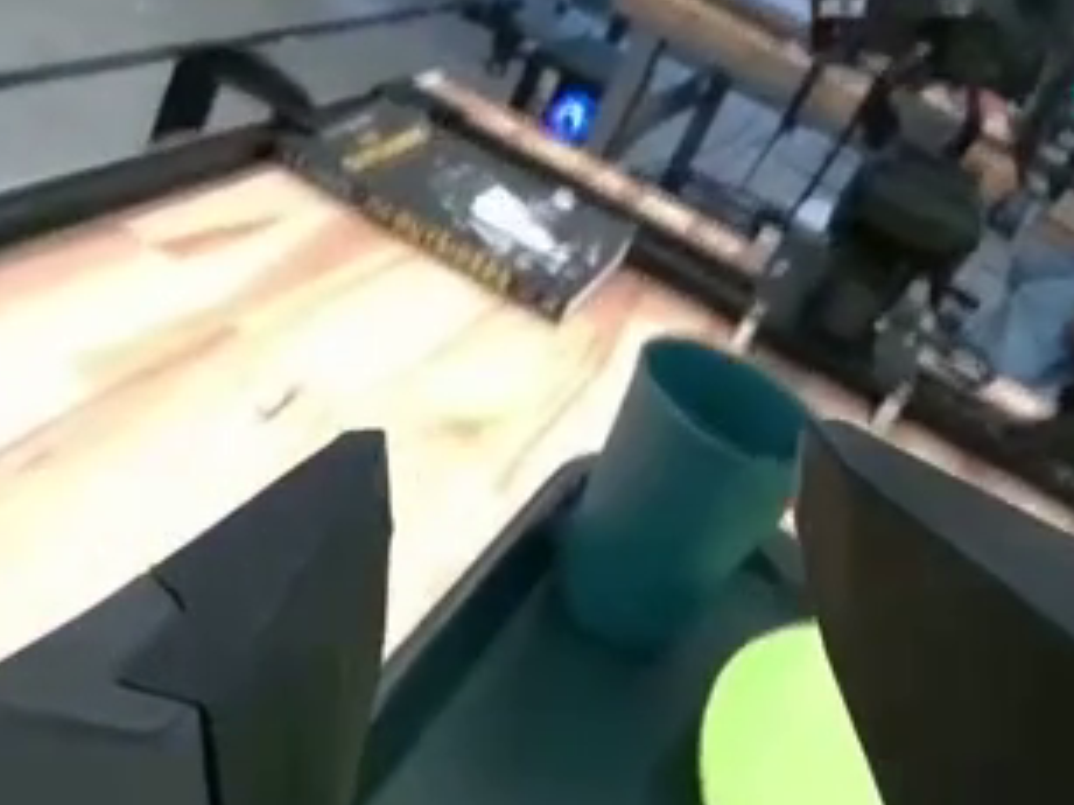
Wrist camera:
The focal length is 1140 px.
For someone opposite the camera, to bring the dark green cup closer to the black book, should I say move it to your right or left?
right
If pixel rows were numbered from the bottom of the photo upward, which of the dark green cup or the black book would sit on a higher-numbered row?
the black book
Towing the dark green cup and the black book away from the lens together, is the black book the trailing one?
no
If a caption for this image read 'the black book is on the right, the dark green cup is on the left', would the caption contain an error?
yes
